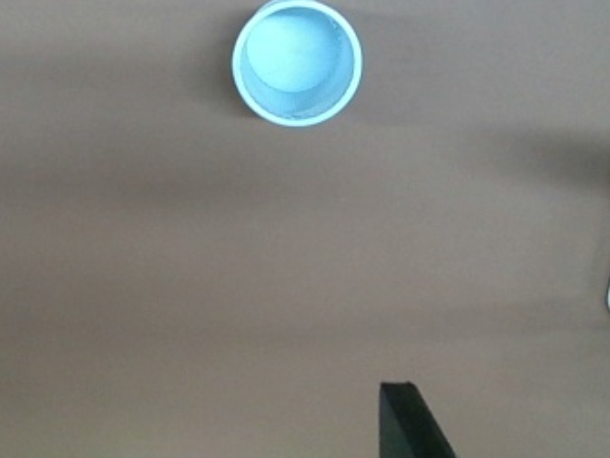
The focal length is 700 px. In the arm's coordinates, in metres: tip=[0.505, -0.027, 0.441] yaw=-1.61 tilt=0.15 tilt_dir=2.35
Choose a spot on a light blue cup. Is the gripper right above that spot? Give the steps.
Light blue cup: pixel (298, 49)
Spot straight below the gripper: (257, 94)
Error right in the image: about 0.035 m
Error up in the image: about 0.038 m
Image right, in the arm's axes = (cos(yaw), sin(yaw)) = (cos(-1.61), sin(-1.61)) = (-0.039, -0.999)
Image up, in the arm's axes = (-sin(yaw), cos(yaw)) = (0.999, -0.039)
Move = error right * image right + error up * image up = 0.035 * (-0.039, -0.999) + 0.038 * (0.999, -0.039) = (0.037, -0.036) m
New position = tip + move = (0.505, -0.027) + (0.037, -0.036) = (0.542, -0.063) m
Distance to move = sqrt(0.037^2 + (-0.036)^2) = 0.052 m
Lined up (within 0.02 m)? 0.052 >= 0.02, so no
